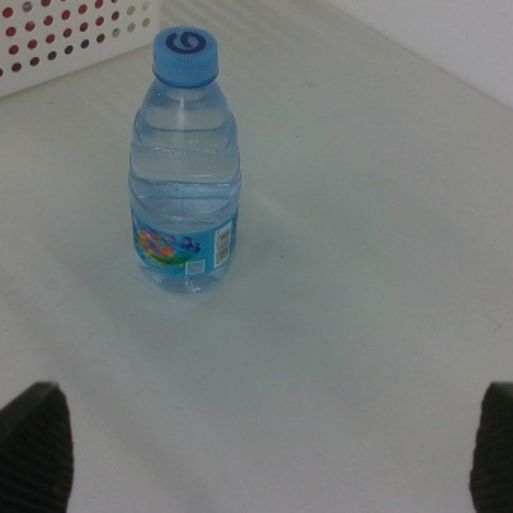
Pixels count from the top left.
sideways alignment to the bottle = Left 4 centimeters
